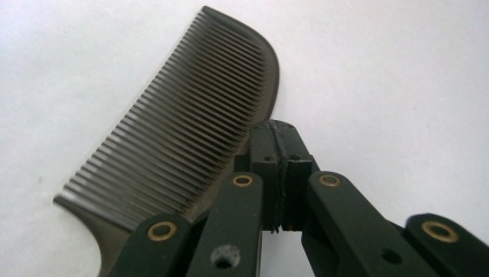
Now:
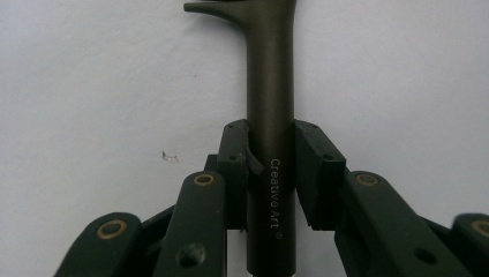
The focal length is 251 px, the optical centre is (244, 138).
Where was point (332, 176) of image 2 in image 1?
on the gripper
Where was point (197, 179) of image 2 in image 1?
on the gripper
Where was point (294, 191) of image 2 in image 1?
on the gripper
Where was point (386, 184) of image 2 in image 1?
on the gripper
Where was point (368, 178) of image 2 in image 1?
on the gripper
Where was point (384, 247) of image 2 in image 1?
on the gripper
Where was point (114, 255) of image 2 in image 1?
on the gripper
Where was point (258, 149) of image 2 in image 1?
moved
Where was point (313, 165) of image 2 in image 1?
on the gripper
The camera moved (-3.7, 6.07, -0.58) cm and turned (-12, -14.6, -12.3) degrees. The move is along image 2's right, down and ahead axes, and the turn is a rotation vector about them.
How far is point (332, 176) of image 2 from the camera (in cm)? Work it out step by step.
In image 1: it moves with the camera, so can't triangulate
Depth by eye ≈ 7.2 cm
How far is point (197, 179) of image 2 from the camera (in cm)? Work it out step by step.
In image 1: it moves with the camera, so can't triangulate
Depth by eye ≈ 7.2 cm
